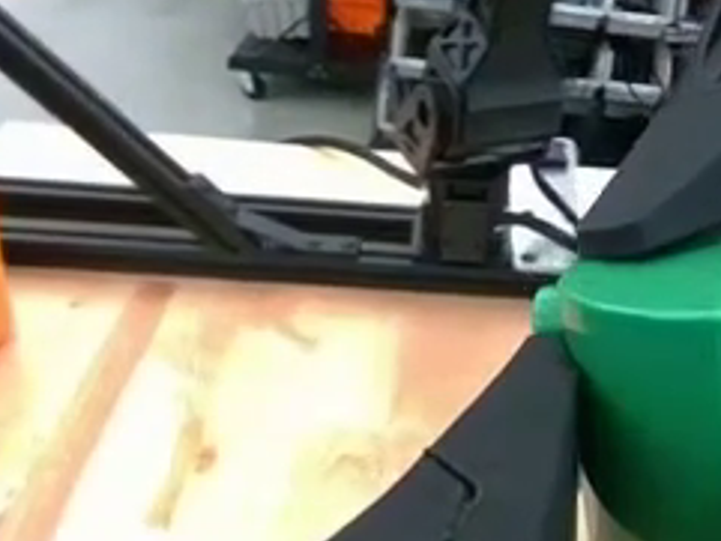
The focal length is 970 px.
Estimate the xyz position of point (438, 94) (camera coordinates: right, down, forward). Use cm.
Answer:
(4.5, -9.9, 53.8)

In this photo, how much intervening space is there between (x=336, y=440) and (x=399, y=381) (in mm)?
56

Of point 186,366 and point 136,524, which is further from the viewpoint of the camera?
point 186,366

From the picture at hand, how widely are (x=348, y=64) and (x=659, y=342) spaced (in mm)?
2771

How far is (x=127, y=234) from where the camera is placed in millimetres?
649

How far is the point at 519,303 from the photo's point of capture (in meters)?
0.612

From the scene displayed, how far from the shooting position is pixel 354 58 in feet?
9.122

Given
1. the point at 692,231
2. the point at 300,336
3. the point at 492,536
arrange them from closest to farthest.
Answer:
the point at 492,536, the point at 692,231, the point at 300,336

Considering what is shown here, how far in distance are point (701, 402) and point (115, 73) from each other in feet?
9.731

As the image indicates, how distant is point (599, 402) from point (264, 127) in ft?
8.543

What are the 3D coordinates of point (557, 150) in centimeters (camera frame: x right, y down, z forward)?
(15.0, -9.1, 71.7)

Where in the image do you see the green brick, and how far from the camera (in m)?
[671, 428], 0.088 m

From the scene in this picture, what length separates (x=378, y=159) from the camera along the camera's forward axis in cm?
73.9

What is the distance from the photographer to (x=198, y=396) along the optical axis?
1.792 ft

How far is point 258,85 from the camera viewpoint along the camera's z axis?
2.880 meters

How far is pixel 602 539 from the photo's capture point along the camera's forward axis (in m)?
0.096

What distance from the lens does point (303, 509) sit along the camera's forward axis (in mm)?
478

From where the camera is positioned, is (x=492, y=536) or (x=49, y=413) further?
(x=49, y=413)
